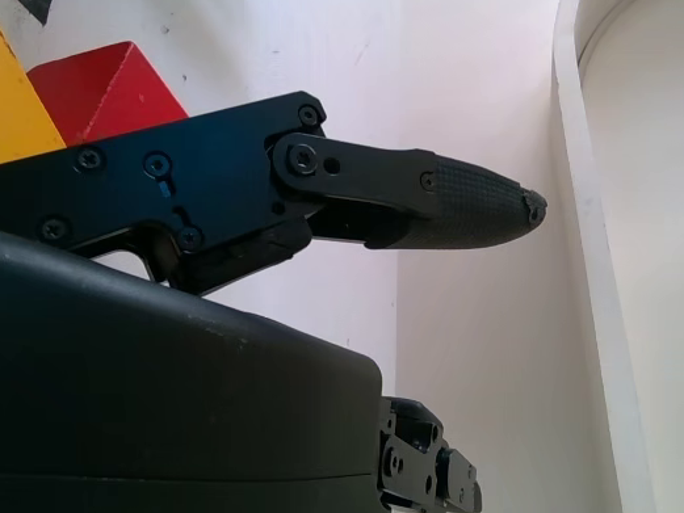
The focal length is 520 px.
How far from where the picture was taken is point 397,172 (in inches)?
4.17

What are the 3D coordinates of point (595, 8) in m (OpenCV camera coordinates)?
(0.444, -0.435, 0.882)

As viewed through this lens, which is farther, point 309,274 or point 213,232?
point 309,274

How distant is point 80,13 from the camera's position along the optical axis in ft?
0.680

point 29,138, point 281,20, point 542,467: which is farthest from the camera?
point 542,467

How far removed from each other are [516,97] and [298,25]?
0.533 m

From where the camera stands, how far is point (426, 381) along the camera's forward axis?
70.5 centimetres

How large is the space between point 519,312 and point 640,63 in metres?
0.553

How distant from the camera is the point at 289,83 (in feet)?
1.340

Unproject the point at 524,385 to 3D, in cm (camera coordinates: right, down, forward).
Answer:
(23.6, 16.6, 67.5)

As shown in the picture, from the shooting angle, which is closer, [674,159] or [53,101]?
[53,101]

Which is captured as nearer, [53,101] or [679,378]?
[53,101]

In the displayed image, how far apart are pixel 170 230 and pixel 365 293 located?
0.512m

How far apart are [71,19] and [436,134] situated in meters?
0.700

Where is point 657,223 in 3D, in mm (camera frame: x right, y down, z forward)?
(487, -51, 793)

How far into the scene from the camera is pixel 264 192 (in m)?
0.092

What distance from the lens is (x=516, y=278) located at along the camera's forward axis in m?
0.727

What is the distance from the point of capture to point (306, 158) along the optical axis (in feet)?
0.314

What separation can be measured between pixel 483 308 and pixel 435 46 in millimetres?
480

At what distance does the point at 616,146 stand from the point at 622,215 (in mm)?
133

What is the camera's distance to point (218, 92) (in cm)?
30.8

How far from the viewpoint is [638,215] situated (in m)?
0.806

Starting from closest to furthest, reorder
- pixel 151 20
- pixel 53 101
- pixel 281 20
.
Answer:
pixel 53 101 < pixel 151 20 < pixel 281 20
